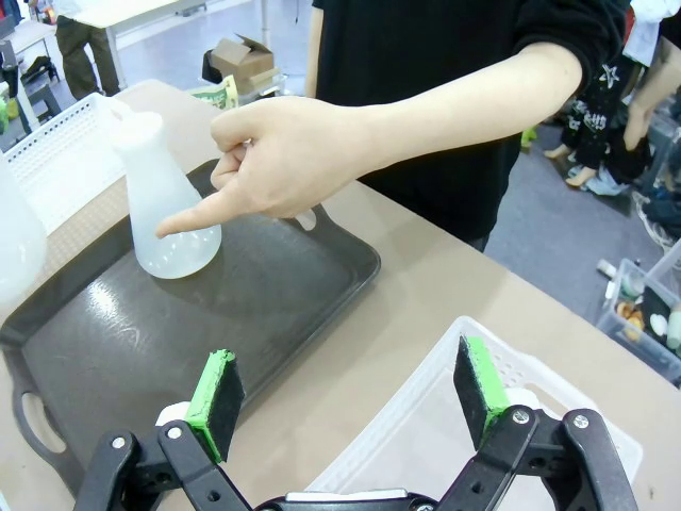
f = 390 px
What depth would a depth sensor at the camera report for the point at column 46, row 399? Give it in centimeters. Format: JSON
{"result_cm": 30.8}

What depth would a depth sensor at the camera report for the point at column 264, row 166? Give it in centimeters. Format: JSON
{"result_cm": 22.5}

What depth would a depth sensor at the camera report for the point at column 73, row 119? Give it in centimeters. Format: JSON
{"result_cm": 54.5}

What depth would a depth sensor at the camera report for the point at column 245, row 92? Give it in centimeters. Format: JSON
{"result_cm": 191.0}

What depth would a depth sensor at the camera report for the point at column 634, row 233? Give it in centimeters. Format: JSON
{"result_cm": 166.0}

What depth would a depth sensor at the camera report for the point at column 566, row 476? Give it in centimeters. Format: JSON
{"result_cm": 7.6}

